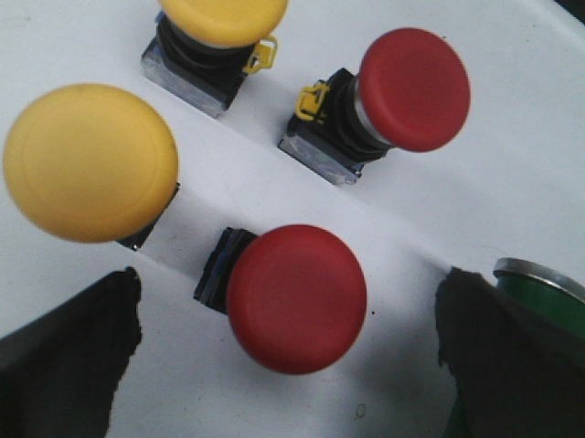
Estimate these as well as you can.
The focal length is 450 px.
Question: To centre the yellow button located at <92, 160>, which direction would be counterproductive to pan, right or left?
A: left B: right
Answer: B: right

Question: Were this image turned on its side counterclockwise, would the red button located at <297, 283> be shown above or below the yellow button located at <92, 160>?
A: above B: below
Answer: A: above

